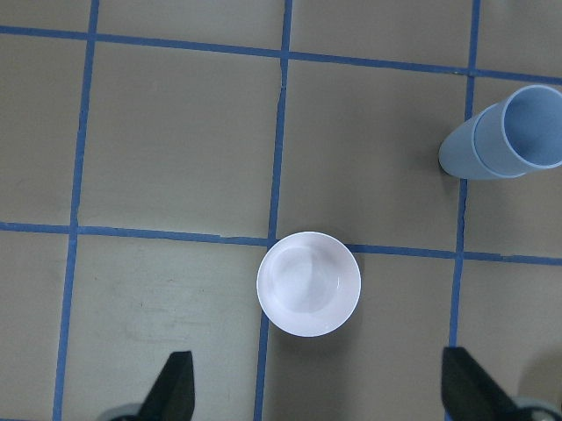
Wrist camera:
[request] How far is the spot at pixel (329, 53) from the spot at pixel (16, 241), in mm? A rough figure will do.
[reply] 451mm.
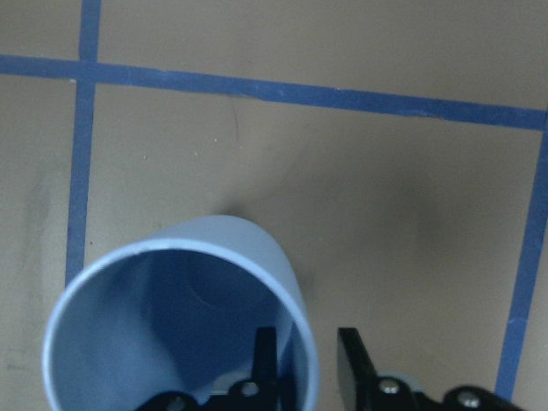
[request] How far is the spot at pixel (37, 51) from the spot at pixel (409, 304), in mm? A rough figure will do.
[reply] 234mm.
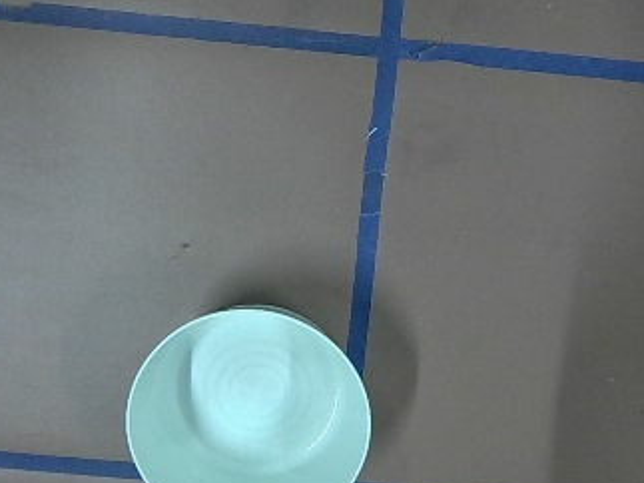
[request] How far is the spot at pixel (206, 22) from the spot at pixel (202, 134), in mm? A rough figure will do.
[reply] 55mm.
